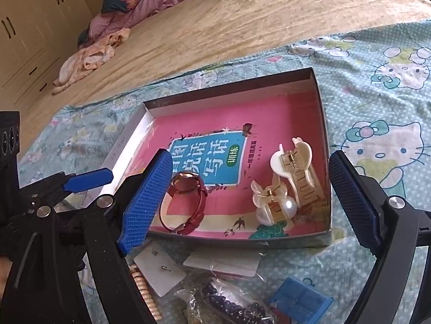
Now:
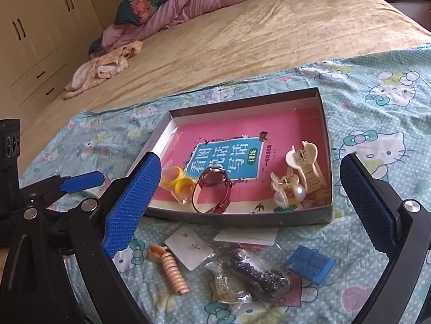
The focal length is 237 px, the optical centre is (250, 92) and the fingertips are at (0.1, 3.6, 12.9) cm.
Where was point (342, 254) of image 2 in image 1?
[342, 288]
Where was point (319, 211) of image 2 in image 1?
[314, 234]
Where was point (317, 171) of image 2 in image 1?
[311, 179]
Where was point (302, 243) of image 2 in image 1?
[292, 273]
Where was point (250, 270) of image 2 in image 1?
[225, 305]
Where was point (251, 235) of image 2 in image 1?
[228, 260]
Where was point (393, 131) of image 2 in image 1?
[407, 122]
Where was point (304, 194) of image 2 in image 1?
[295, 209]
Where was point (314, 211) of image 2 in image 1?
[308, 233]
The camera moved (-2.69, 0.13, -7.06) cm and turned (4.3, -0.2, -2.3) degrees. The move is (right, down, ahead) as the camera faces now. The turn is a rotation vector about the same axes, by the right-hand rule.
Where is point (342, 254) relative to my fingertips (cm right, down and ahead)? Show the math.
Match in image 1: (342, 288)
Lens distortion: too large to triangulate
Depth by eye ≈ 18.7 cm
Right of the camera ≈ 9.4 cm
Down from the camera ≈ 16.7 cm
From the fingertips = (right, down, depth) − fingertips = (9.4, 16.7, 18.7) − (0.1, 3.6, 12.9) = (9.3, 13.1, 5.8) cm
Between the fingers? no
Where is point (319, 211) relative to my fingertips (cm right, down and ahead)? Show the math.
Match in image 1: (314, 234)
Lens distortion: too large to triangulate
Depth by eye ≈ 21.3 cm
Right of the camera ≈ 7.1 cm
Down from the camera ≈ 12.3 cm
From the fingertips = (right, down, depth) − fingertips = (7.1, 12.3, 21.3) − (0.1, 3.6, 12.9) = (7.0, 8.7, 8.4) cm
Between the fingers? no
